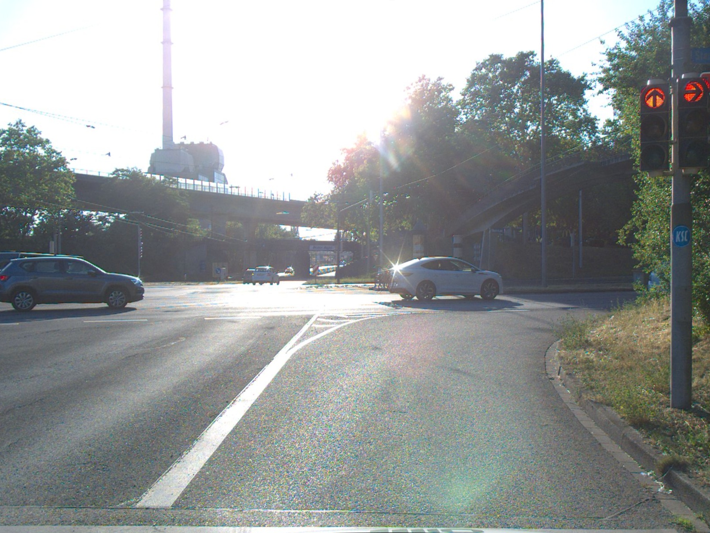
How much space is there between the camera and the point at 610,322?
15.2 m

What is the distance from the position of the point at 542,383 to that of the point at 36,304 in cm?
1800

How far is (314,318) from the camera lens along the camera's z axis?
19353 millimetres

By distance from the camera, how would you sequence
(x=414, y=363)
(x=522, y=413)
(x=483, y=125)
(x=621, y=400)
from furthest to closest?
(x=483, y=125)
(x=414, y=363)
(x=522, y=413)
(x=621, y=400)

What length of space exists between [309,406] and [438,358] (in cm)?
411

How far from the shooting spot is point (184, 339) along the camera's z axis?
47.2 feet

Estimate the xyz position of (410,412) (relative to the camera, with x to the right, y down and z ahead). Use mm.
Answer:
(559, 1411, 7257)

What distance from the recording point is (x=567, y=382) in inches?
364

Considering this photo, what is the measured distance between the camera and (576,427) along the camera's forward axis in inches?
265

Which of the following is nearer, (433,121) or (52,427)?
(52,427)

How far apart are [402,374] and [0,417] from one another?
4861mm

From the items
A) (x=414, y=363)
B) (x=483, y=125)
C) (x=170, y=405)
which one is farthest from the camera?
(x=483, y=125)

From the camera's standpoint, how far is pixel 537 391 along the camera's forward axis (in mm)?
8628

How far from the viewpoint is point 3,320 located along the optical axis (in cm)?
1951

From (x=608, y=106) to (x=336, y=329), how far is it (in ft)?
24.2

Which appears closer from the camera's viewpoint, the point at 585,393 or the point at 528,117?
the point at 585,393

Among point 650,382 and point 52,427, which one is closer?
point 52,427

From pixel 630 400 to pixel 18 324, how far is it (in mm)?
15435

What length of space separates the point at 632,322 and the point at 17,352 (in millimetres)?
11547

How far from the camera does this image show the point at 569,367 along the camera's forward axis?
31.9 feet

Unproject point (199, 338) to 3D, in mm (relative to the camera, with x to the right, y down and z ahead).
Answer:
(-3110, 1372, 14568)

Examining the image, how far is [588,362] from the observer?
32.6 ft

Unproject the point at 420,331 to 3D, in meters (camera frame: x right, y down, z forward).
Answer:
(1.44, 1.36, 15.78)
